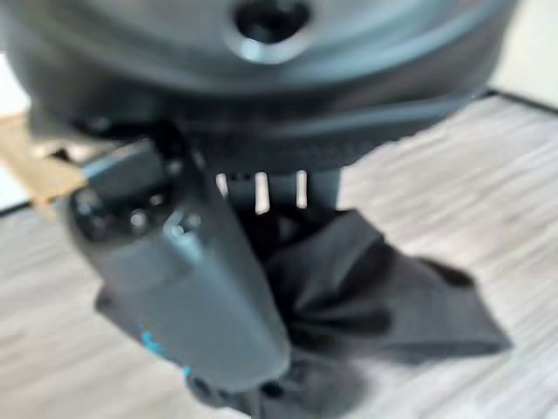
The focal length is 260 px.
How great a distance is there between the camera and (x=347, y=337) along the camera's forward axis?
0.330ft

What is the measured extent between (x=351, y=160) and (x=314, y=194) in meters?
0.062

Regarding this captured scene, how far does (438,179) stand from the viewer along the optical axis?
3.634 feet

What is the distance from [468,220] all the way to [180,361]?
114.8 cm

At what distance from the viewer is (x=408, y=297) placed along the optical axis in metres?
0.106

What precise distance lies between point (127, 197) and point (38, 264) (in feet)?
4.595

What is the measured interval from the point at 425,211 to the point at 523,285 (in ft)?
1.176

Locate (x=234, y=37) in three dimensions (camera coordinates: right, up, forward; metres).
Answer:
(-0.008, 0.031, 0.046)

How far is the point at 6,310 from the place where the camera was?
93.9 cm

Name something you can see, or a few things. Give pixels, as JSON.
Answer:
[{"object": "black cloth", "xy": [392, 298]}]

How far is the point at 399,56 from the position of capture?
0.046m

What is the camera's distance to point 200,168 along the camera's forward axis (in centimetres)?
6.1

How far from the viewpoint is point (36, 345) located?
83.3 cm

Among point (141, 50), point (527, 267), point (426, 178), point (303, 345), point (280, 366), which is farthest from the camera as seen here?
point (426, 178)

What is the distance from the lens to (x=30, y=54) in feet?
0.142

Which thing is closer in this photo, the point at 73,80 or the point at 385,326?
the point at 73,80

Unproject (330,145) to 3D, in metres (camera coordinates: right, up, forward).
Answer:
(0.013, 0.019, 0.067)

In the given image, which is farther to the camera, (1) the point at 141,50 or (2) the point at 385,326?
(2) the point at 385,326
